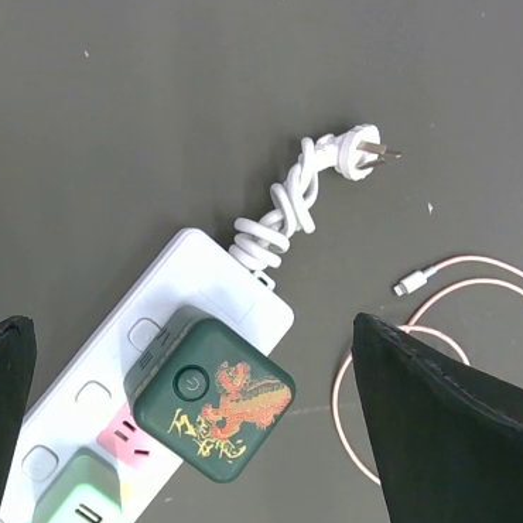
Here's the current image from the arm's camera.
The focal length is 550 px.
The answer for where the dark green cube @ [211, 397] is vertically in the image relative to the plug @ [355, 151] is down.
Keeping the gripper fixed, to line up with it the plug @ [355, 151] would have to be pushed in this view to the left.
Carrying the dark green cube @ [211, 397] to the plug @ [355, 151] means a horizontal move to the right in the frame.
